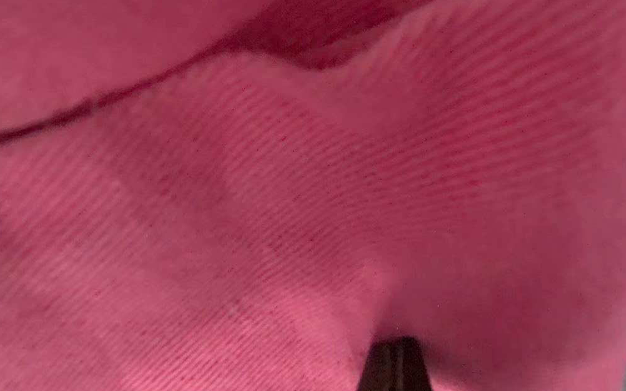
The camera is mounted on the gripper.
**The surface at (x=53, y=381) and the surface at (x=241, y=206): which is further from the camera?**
surface at (x=53, y=381)

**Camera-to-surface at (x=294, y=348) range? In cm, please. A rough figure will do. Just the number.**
10

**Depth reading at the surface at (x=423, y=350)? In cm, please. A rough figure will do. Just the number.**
9

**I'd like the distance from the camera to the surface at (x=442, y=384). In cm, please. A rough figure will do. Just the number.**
10

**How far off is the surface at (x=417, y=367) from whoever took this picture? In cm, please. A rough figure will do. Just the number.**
9

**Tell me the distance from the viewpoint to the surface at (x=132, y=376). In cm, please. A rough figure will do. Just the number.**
11

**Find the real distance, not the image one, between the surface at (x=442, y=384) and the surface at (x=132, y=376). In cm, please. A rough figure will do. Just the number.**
7

